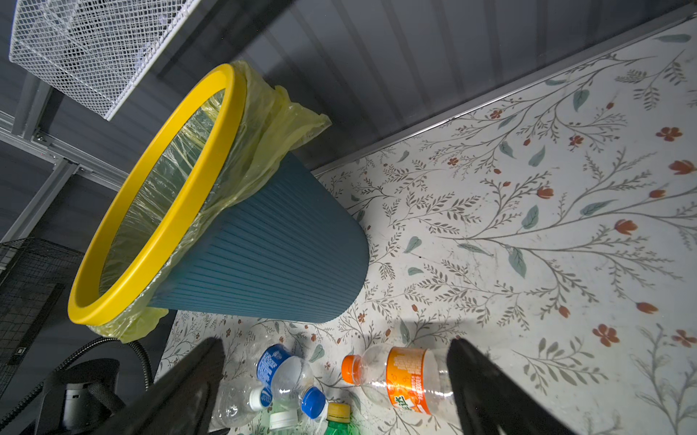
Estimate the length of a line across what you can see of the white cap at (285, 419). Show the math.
Real span: about 4.0 cm
Edges: (269, 422), (298, 417)
Span in pixels = sqrt((298 - 269)^2 + (422 - 417)^2) = 29 px
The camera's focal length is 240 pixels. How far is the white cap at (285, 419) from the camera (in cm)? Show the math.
Depth = focal length * real span / span in pixels = 240 * 4.0 / 29 = 33.1 cm
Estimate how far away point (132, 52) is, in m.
0.293
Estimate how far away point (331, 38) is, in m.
0.377
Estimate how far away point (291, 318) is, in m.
0.357
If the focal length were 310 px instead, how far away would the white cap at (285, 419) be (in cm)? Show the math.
Depth = focal length * real span / span in pixels = 310 * 4.0 / 29 = 42.8 cm
